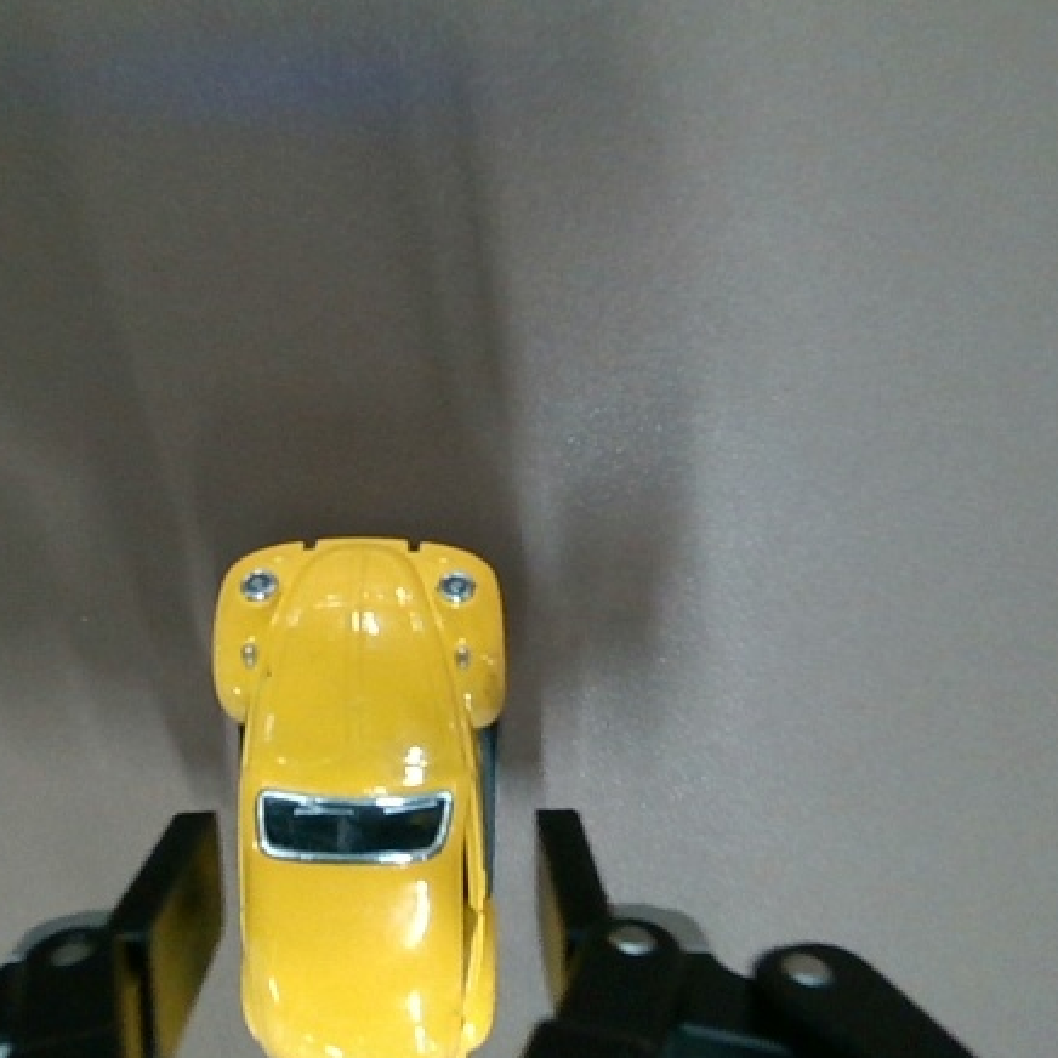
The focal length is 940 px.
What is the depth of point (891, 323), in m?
0.147
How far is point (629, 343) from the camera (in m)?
0.149
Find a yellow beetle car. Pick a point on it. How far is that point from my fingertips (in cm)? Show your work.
Where the fingertips would meet: pixel (378, 850), depth ≈ 16.4 cm
Yellow beetle car: pixel (360, 855), depth ≈ 13.1 cm
Ahead = object depth - fingertip depth = 13.1 - 16.4 = -3.3 cm
Right of the fingertips ≈ 0.0 cm
Down from the fingertips ≈ -1.1 cm
Distance = √(ahead² + right² + down²) = √((-3.3)² + 0.0² + (-1.1)²) = 3.5 cm
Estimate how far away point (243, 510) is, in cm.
15.7
